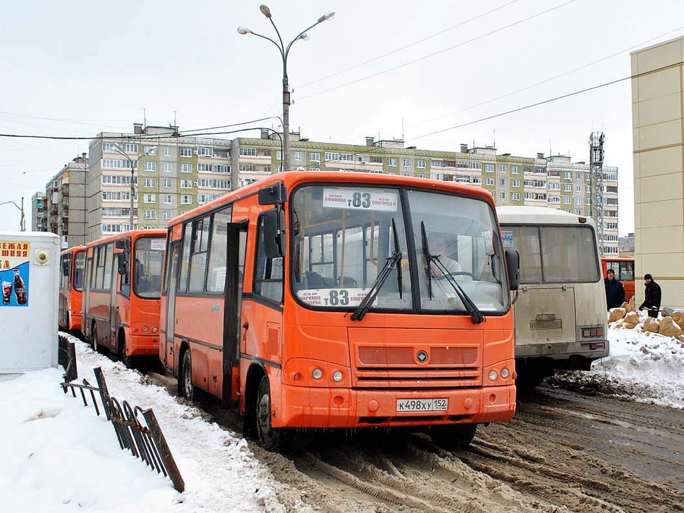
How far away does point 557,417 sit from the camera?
9727mm

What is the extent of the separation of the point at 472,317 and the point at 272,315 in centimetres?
188

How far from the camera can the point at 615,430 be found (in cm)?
882

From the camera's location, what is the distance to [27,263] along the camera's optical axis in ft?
35.2

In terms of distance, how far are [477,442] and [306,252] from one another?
2.86m

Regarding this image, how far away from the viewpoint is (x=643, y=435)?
855 centimetres

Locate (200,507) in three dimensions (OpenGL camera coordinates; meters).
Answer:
(-1.04, -1.84, -5.56)

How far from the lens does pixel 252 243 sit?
8141 millimetres

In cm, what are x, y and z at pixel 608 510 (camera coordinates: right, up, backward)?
(193, -185, -546)

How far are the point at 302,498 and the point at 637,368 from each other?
8.55 metres

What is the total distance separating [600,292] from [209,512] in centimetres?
837

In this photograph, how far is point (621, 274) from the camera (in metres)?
44.1

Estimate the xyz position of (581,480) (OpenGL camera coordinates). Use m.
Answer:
(2.00, -1.88, -6.30)

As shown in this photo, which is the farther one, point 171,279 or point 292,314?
point 171,279

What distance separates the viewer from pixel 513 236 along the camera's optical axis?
1206 cm

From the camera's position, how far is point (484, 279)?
750 cm

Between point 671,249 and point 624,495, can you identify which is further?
point 671,249

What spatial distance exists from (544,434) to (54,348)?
6.89 m

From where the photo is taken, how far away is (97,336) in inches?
777

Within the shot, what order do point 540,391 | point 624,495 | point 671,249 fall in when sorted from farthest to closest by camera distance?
point 671,249 > point 540,391 > point 624,495

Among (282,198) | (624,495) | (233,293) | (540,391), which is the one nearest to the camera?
(624,495)

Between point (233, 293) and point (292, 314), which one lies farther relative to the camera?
point (233, 293)

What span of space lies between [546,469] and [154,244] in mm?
11300
